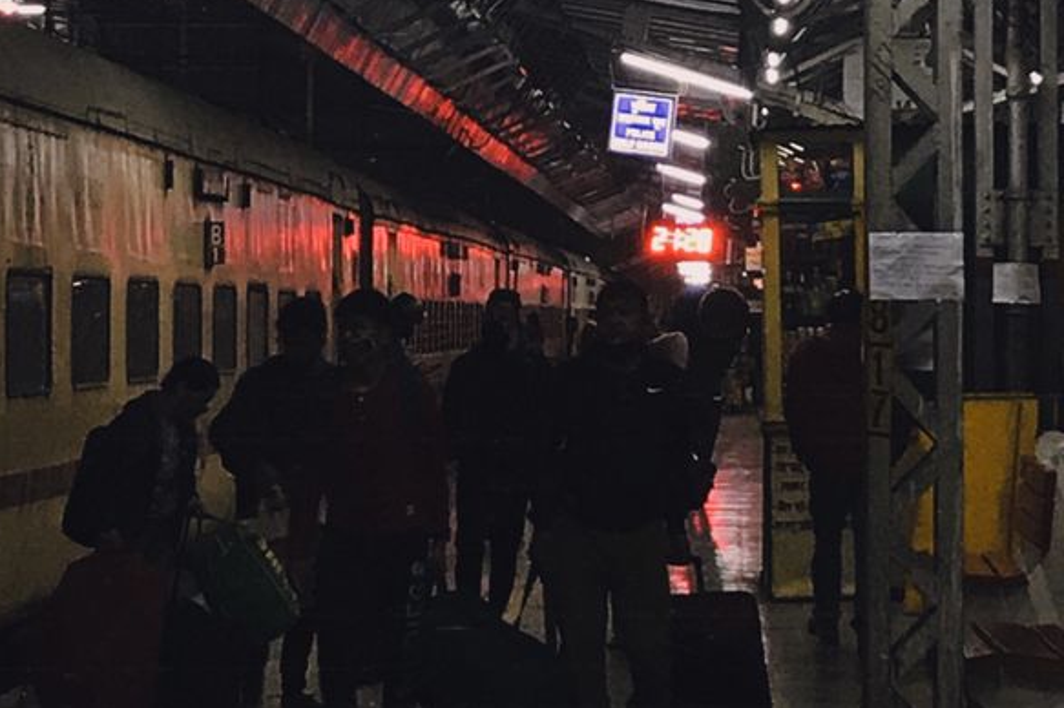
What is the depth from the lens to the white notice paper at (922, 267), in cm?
1024.2
